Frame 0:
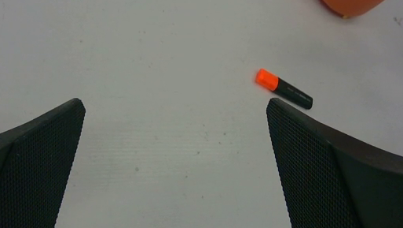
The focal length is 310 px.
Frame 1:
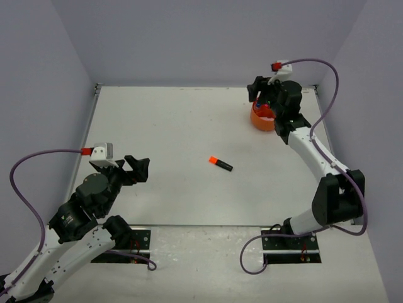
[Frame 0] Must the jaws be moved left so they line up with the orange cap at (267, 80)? Nope.
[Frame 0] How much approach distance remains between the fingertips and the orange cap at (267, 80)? 23.1 cm.
